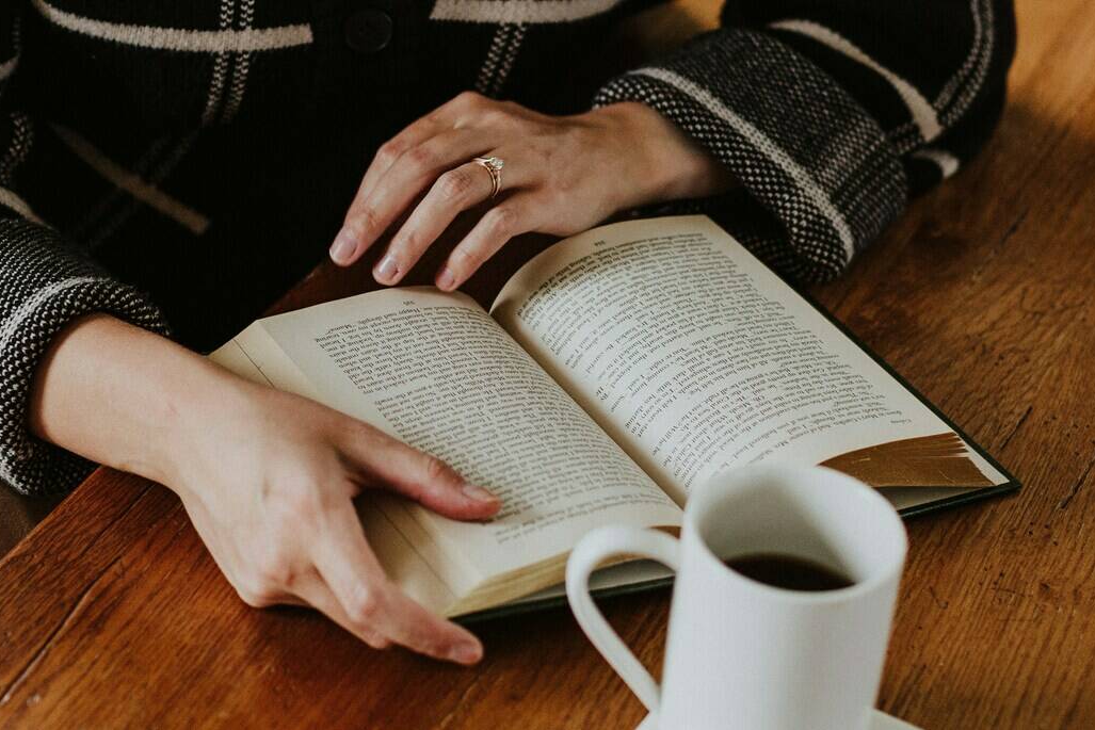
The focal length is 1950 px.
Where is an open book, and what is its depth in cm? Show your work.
Location: (605, 402)
Edges: (211, 358), (979, 451)
Apparent size = sqrt((979 - 211)**2 + (451 - 358)**2) = 774 px
True size ~ 26.0 cm
Distance = focal length * true size / apparent size = 1950 * 26.0 / 774 = 65.5 cm
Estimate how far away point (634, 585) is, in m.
0.60
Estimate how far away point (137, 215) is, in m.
0.86
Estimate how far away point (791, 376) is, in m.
0.67
